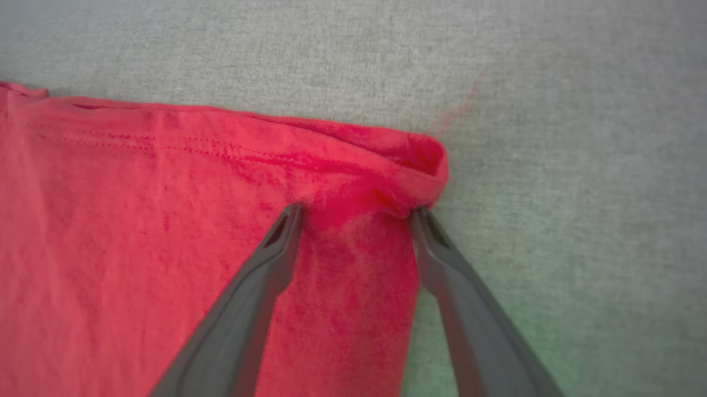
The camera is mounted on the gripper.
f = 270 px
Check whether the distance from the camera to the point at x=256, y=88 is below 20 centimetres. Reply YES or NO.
YES
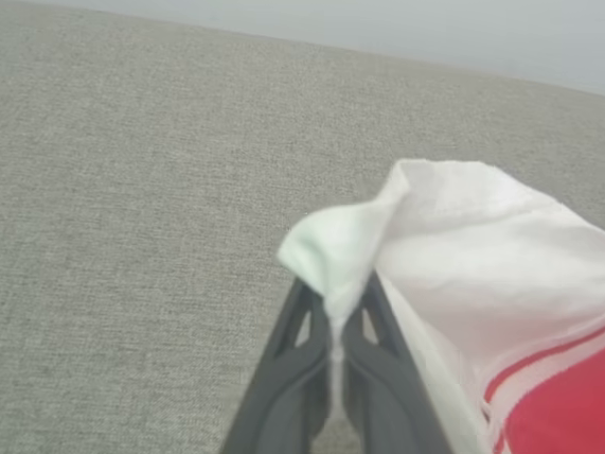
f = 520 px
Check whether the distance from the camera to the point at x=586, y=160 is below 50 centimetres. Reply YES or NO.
YES
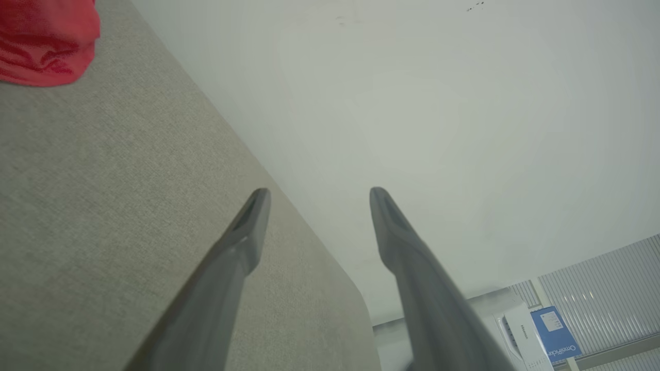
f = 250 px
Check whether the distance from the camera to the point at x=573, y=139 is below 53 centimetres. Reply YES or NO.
NO
